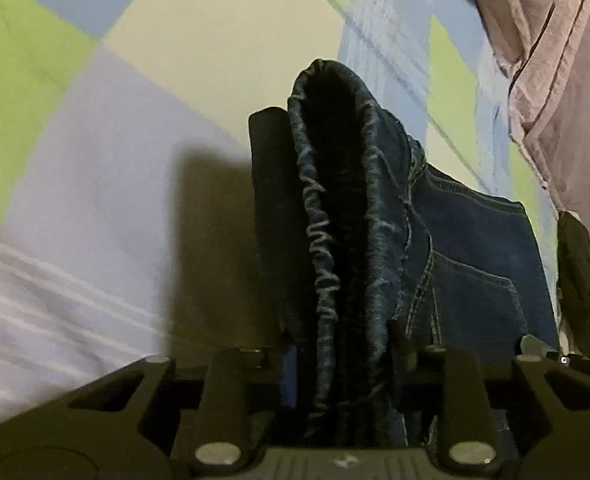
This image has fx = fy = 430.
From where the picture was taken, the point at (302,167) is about 146 mm away.
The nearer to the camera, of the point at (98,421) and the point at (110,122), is the point at (98,421).
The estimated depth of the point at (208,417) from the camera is 74 mm.
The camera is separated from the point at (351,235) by 141 mm.
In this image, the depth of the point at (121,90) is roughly 167 mm.
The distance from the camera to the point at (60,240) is 140 mm.
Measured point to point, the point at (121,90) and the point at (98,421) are 142 mm apart.
